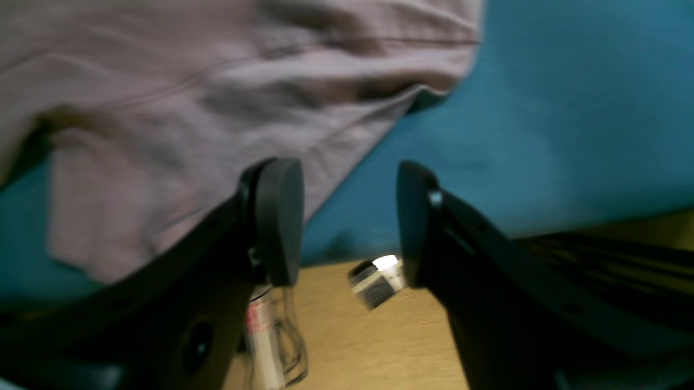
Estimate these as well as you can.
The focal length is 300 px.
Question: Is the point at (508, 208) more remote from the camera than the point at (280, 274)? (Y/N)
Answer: Y

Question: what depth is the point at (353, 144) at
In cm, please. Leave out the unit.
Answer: 15.0

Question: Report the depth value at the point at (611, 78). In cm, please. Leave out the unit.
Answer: 15.4

